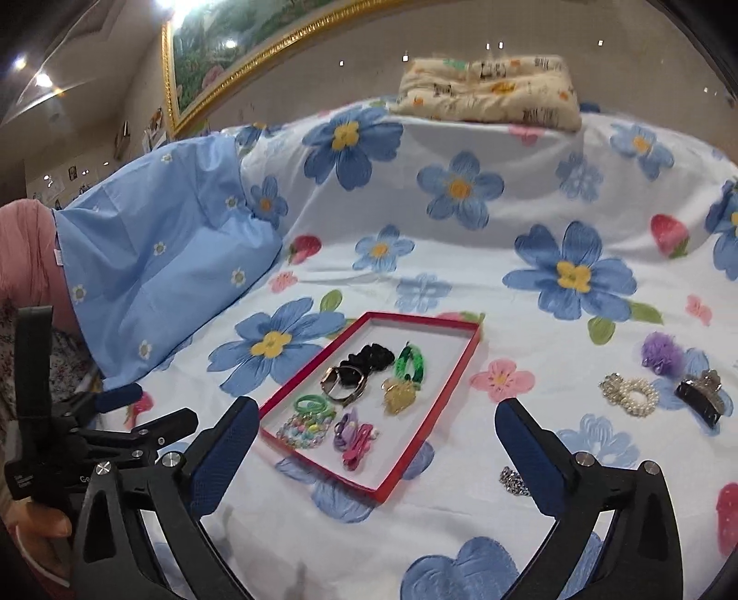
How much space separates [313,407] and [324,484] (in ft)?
0.362

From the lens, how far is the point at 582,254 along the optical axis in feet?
1.528

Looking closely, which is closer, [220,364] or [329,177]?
[220,364]

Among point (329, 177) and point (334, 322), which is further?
point (329, 177)

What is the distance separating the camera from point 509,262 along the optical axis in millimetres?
528

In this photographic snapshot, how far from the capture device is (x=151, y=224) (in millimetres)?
619

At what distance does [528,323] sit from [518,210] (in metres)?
0.260

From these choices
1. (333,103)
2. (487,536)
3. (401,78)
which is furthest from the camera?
(333,103)

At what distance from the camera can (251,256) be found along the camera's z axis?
0.720m

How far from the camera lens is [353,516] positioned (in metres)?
0.220

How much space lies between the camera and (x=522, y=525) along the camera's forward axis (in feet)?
0.563

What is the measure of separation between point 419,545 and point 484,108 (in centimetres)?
73.2

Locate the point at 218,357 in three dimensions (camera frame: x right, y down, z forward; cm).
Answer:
(-32.3, 8.4, 51.9)

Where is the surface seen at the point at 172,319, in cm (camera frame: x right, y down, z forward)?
(-48.8, 0.7, 55.8)

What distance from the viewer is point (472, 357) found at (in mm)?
387

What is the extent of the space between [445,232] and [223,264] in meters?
0.560

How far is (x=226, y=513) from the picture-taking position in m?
0.199

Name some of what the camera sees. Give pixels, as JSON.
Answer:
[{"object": "silver chain", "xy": [513, 480]}, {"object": "pearl scrunchie", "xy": [630, 396]}, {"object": "purple pompom", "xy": [663, 353]}]
